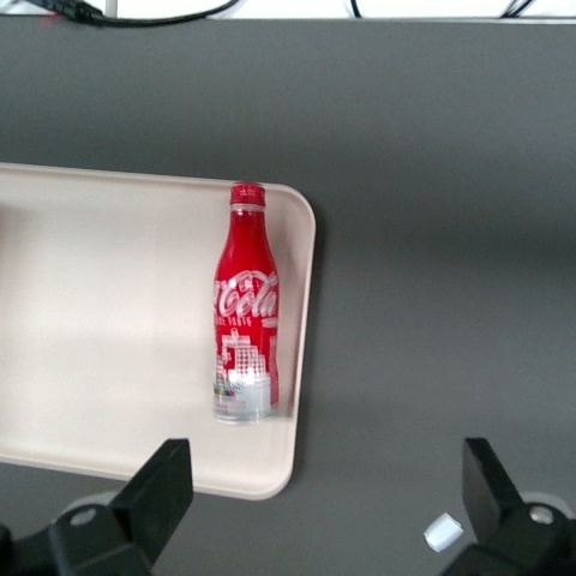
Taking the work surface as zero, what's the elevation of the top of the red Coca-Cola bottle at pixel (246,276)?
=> About 4.7 cm
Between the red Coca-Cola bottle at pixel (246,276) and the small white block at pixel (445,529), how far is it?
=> About 26.9 cm
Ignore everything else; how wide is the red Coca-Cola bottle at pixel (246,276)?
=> About 4.9 cm
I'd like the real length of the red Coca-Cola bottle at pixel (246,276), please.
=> About 18.9 cm
